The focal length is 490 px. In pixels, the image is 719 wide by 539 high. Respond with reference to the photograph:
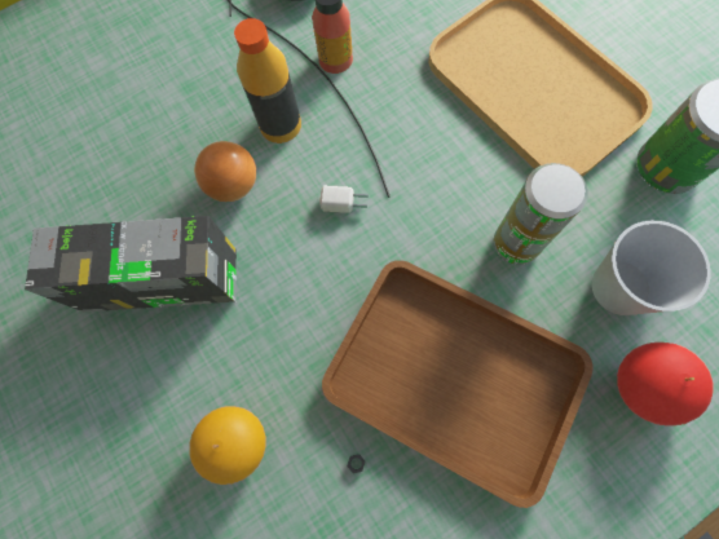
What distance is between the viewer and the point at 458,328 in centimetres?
51.8

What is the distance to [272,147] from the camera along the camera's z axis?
1.957ft

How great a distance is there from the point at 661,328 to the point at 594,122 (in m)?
0.25

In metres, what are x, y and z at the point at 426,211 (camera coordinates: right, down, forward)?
(0.077, -0.067, 0.563)

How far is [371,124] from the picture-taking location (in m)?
0.60

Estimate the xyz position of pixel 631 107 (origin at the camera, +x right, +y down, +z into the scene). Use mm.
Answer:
(328, -195, 591)

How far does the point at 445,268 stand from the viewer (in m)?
0.54

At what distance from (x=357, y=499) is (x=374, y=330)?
0.17 metres

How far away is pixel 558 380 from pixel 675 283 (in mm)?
150

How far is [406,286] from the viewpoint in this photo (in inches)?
21.03

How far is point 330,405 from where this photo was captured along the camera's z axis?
50.2 centimetres

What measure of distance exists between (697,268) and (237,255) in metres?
0.47

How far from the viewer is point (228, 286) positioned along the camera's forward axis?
514 millimetres

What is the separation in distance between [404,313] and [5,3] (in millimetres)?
685

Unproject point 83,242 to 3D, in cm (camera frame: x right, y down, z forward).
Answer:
(-26.0, -2.5, 46.3)

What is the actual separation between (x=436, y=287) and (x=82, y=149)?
18.18 inches

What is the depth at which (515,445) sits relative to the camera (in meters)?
0.48

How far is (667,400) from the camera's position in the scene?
16.86 inches
